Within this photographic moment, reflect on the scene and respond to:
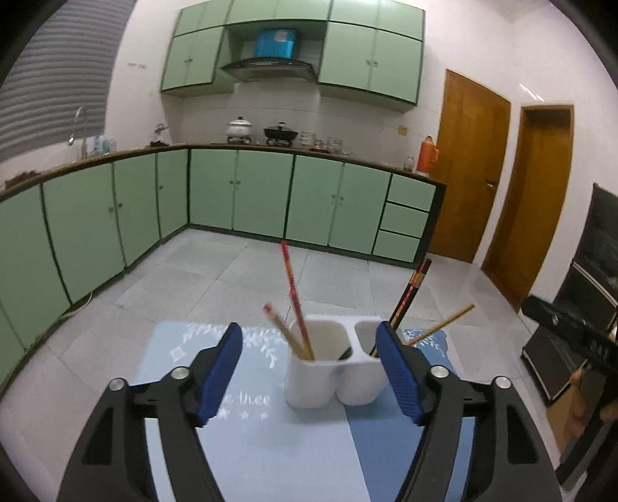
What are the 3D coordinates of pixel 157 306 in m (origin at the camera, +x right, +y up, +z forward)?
(-0.836, -0.241, 1.095)

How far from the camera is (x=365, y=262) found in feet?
6.332

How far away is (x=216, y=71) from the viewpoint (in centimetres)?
145.8

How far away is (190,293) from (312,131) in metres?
1.784

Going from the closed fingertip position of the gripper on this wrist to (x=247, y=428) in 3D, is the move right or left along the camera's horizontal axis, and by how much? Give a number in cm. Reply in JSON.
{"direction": "left", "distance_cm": 8.3}

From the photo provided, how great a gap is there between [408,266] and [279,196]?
123.8 cm

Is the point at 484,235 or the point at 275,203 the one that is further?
the point at 484,235

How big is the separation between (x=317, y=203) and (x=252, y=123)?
1147 millimetres

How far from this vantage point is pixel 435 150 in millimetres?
1594

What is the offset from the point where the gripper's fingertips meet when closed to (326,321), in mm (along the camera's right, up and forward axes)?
(22, -43, 170)

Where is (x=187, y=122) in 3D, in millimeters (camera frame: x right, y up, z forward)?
(-1367, 1569, 2060)

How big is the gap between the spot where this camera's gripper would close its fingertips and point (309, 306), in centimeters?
123.2

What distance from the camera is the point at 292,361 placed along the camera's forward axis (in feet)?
0.817

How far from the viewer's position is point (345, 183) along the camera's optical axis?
1702 millimetres

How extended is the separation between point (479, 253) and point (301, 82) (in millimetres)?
2717

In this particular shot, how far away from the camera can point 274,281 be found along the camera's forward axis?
150.2cm

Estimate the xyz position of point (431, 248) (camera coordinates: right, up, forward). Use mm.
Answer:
(1369, 154, 2401)

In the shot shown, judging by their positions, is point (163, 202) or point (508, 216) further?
point (508, 216)

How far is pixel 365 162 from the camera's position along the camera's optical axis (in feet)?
5.278

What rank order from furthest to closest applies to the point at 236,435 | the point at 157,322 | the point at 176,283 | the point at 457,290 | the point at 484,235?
the point at 484,235 → the point at 457,290 → the point at 176,283 → the point at 157,322 → the point at 236,435

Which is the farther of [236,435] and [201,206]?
[201,206]

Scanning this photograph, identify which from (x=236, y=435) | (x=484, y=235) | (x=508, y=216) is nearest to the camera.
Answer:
(x=236, y=435)

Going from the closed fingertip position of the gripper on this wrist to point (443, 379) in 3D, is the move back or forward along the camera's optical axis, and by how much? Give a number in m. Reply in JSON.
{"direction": "back", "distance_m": 0.062}

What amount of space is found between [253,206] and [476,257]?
2.552 meters

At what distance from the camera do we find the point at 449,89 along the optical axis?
1571 millimetres

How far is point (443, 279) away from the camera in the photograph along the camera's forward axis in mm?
1890

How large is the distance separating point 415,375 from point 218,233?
2.161 metres
